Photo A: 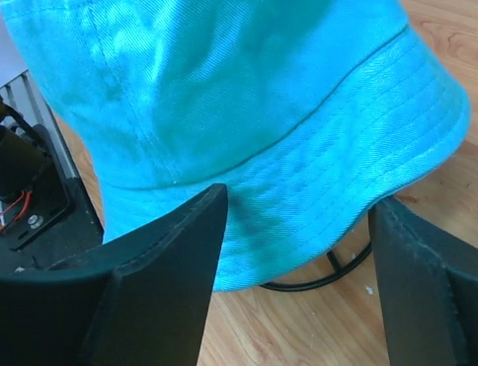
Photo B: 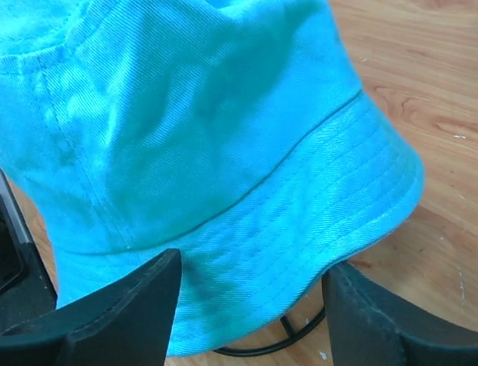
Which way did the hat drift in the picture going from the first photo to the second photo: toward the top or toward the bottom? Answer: toward the bottom
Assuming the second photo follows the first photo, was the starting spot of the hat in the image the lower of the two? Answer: no
